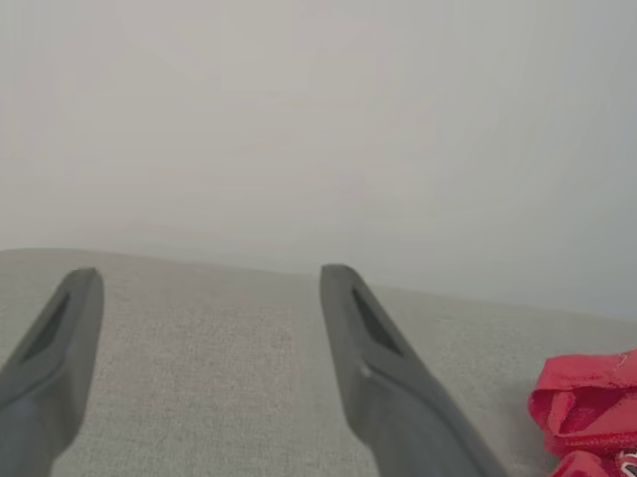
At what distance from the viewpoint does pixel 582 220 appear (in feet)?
2.524

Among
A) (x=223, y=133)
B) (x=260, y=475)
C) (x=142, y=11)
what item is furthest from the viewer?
(x=223, y=133)

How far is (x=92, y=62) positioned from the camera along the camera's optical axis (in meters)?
0.606

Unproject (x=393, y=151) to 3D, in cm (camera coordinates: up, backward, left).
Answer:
(10.7, -70.1, -8.9)

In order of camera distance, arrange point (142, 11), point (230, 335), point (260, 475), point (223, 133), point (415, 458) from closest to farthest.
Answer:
point (415, 458) → point (260, 475) → point (230, 335) → point (142, 11) → point (223, 133)

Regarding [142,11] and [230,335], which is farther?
[142,11]

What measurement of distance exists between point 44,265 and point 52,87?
0.816 feet

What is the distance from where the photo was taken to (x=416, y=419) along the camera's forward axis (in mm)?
77

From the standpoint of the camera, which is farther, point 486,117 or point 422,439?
point 486,117

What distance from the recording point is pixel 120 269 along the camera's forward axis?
50.2 cm

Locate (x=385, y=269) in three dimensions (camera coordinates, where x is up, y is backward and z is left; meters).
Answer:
(-0.041, -0.781, -0.087)

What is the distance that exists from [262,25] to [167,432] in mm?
450

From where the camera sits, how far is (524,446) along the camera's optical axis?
380 millimetres

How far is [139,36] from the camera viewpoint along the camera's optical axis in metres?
0.597

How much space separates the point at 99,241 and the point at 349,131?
365 millimetres

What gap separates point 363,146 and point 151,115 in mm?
264

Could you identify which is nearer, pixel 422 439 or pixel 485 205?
pixel 422 439

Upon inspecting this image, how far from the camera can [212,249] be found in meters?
0.746

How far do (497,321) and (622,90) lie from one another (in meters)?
0.360

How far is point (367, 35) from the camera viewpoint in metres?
0.625

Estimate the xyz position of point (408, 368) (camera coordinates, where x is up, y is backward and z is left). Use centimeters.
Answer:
(-1.8, -8.4, -1.2)

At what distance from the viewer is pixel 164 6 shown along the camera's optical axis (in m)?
0.583

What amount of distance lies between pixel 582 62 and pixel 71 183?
0.633 metres
